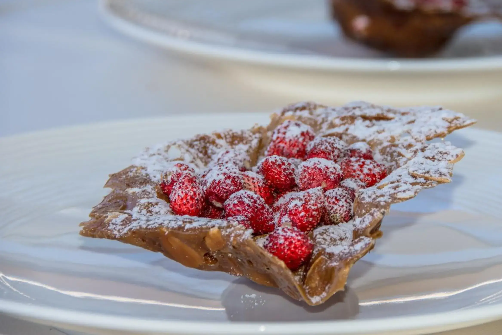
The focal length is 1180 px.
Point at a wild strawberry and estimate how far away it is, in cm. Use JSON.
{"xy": [289, 246], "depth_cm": 31.5}
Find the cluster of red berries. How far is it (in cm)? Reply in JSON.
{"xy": [280, 188], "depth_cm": 35.5}
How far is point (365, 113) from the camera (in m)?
0.387
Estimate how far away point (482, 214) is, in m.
0.377
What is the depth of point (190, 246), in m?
0.321
